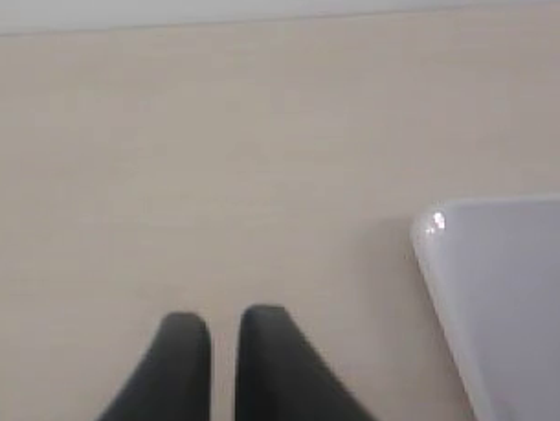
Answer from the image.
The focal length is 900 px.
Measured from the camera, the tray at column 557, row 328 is 391 millimetres away.
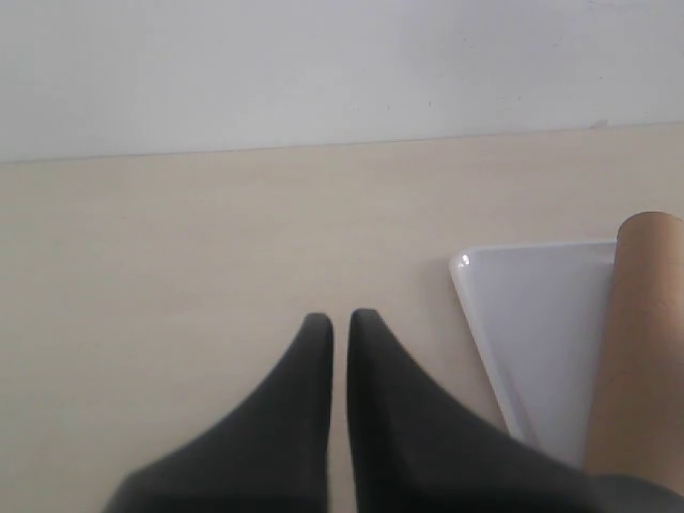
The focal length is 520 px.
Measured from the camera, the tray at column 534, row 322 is 380 millimetres away.
